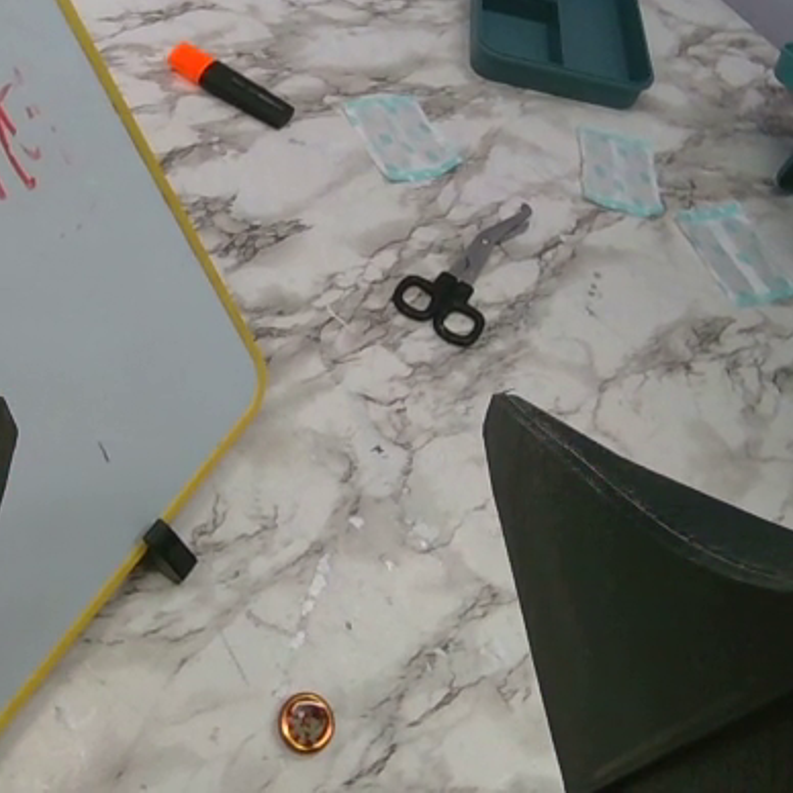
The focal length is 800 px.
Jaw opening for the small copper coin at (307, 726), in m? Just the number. 0.026
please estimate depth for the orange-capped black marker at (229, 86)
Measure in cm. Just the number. 60.5
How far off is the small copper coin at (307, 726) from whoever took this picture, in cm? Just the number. 36.8
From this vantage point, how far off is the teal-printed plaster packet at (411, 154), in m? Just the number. 0.611
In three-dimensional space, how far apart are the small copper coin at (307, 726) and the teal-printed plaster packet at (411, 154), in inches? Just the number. 15.9
